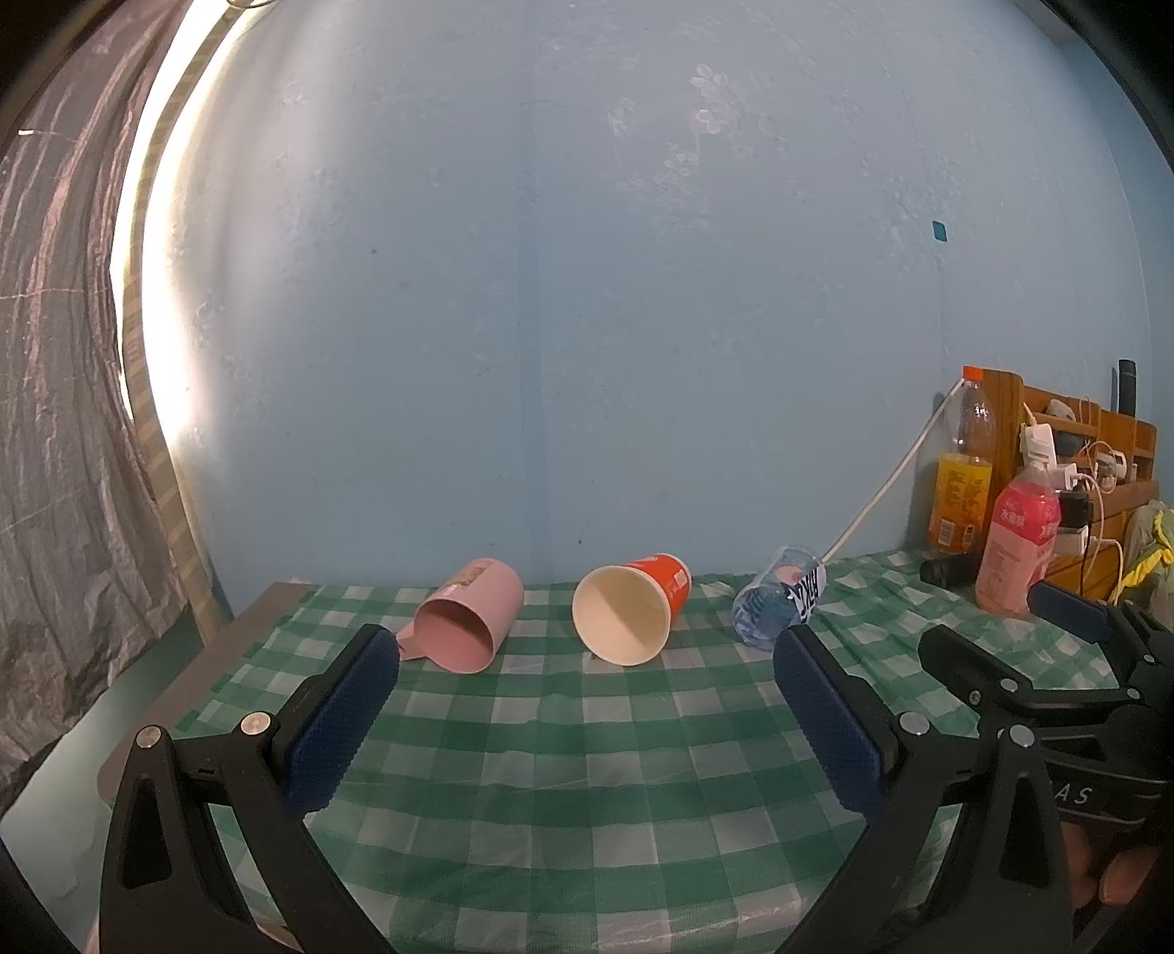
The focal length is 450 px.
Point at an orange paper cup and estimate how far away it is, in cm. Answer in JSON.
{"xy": [625, 607], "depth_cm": 38.0}
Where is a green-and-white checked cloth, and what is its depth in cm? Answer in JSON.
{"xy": [552, 800], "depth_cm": 22.9}
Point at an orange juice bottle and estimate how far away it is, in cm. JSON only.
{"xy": [963, 468], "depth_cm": 42.7}
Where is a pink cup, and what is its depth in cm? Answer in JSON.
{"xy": [458, 627], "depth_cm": 38.2}
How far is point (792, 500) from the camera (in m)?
0.514
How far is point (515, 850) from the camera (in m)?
0.190
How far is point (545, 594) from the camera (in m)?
0.491
